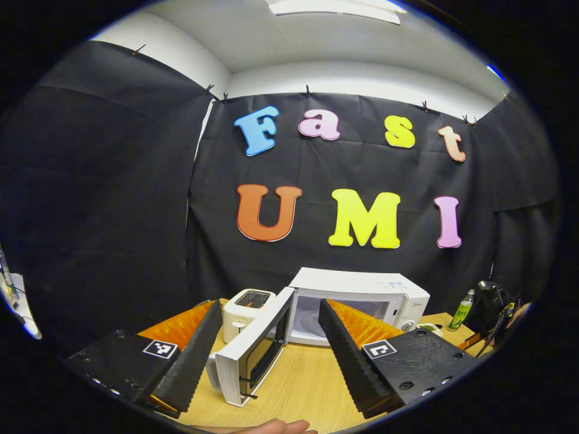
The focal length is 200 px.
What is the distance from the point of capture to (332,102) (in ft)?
3.070

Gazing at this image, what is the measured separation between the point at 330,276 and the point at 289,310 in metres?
0.211

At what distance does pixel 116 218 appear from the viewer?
0.548 metres

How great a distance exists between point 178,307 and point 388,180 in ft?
4.266

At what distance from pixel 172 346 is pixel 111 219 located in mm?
808

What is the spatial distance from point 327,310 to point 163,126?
40.74 inches

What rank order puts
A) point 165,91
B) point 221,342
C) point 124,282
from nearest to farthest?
point 221,342 < point 124,282 < point 165,91

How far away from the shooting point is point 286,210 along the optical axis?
0.878m

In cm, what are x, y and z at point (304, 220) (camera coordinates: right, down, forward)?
(6.9, 2.0, 86.0)

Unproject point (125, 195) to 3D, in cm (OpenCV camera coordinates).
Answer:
(-67.6, -10.6, 57.9)

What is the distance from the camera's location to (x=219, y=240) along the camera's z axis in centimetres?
87.5

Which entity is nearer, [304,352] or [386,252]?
[304,352]

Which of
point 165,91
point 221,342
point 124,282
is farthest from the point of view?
point 165,91

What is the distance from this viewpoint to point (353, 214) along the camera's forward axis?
83.4 centimetres

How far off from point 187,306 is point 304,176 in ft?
3.271

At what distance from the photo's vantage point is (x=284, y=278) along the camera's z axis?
0.828 meters

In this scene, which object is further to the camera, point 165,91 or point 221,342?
point 165,91

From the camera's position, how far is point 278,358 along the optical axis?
15.40 inches

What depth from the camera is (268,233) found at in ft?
2.855

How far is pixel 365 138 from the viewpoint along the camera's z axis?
0.876m

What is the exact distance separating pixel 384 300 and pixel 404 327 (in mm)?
125

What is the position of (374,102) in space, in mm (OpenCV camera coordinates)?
(536, -793, 896)

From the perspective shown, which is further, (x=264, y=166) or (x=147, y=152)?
(x=264, y=166)
